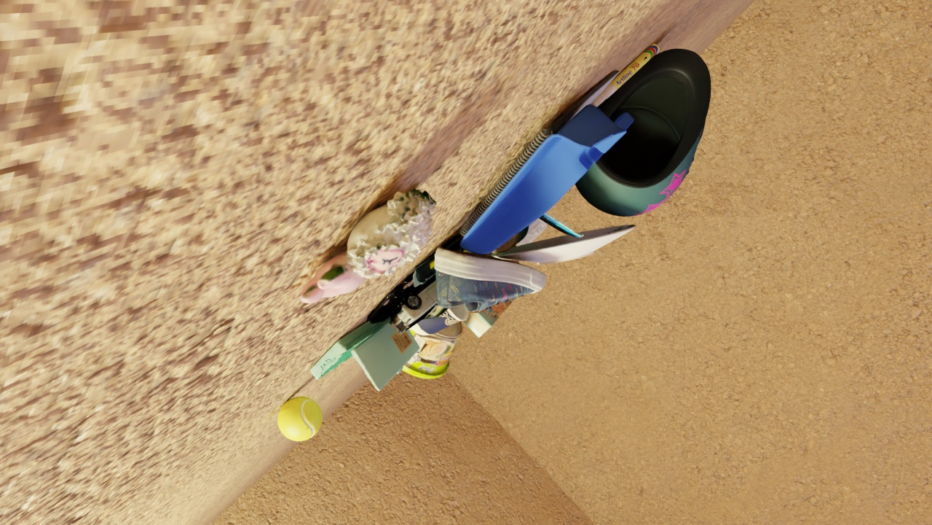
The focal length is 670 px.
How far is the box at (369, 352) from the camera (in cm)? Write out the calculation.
Endpoints: (311, 372), (418, 346)
Real span ≈ 16.0 cm
Apparent span = √((418 − 311)² + (372 − 346)²) = 110 px
Depth = focal length × real span / apparent span = 670 × 16.0 / 110 = 97.5 cm
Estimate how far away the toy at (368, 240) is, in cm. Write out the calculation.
Endpoints: (299, 298), (435, 201)
Real span ≈ 11.2 cm
Apparent span = √((435 − 299)² + (298 − 201)²) = 167 px
Depth = focal length × real span / apparent span = 670 × 11.2 / 167 = 44.9 cm
